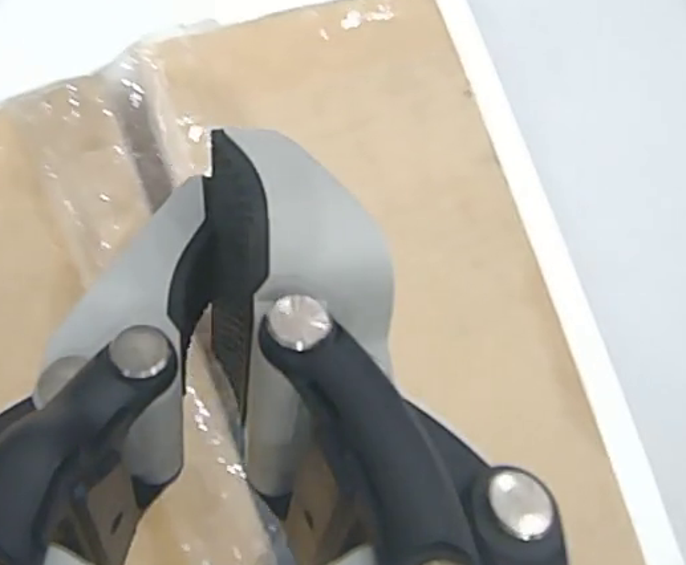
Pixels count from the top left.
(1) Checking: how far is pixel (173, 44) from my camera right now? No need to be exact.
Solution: Around 7 inches.
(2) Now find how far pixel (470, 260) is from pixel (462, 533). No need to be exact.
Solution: Around 6 inches.
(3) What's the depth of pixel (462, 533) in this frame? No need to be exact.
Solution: Around 3 inches.
